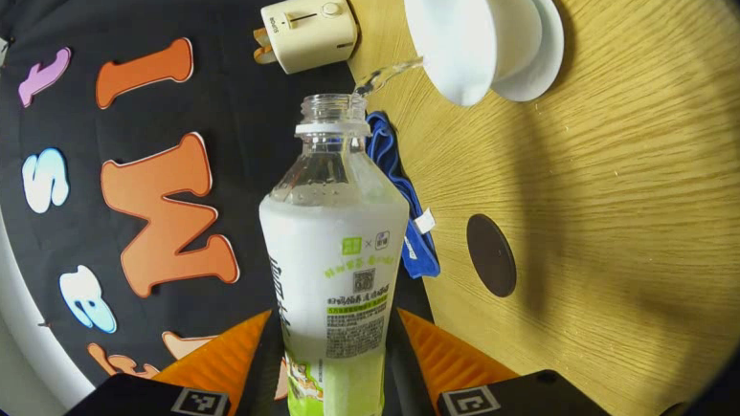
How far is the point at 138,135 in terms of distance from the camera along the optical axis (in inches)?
21.31

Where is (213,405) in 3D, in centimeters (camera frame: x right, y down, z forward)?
(-4.2, 6.7, 6.2)

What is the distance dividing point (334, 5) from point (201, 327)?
0.780m

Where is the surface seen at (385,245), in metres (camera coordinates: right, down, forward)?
(0.005, 0.015, 0.105)

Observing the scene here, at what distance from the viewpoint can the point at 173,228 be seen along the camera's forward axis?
0.553 metres

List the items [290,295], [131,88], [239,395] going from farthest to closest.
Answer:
[131,88] → [290,295] → [239,395]

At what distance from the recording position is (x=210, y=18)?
1.842 ft

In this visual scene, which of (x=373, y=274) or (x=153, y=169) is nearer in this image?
(x=373, y=274)

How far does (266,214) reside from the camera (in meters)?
0.100

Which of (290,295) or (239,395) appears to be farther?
(290,295)

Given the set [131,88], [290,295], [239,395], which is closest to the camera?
[239,395]

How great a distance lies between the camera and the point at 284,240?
0.098m

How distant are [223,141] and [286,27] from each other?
31.7 centimetres

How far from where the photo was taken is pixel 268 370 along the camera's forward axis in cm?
10.0

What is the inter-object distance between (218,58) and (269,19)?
25.9 cm

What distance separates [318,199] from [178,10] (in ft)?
2.915

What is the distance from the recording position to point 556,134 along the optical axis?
0.156 meters

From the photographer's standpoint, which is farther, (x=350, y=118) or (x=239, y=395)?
(x=350, y=118)

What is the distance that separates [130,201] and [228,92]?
0.363 metres

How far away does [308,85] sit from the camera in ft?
2.028

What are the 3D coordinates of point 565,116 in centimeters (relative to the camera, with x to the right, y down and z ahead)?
(11.4, -5.6, 14.3)

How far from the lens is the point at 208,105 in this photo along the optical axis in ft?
1.895

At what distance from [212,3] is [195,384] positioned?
0.902 m
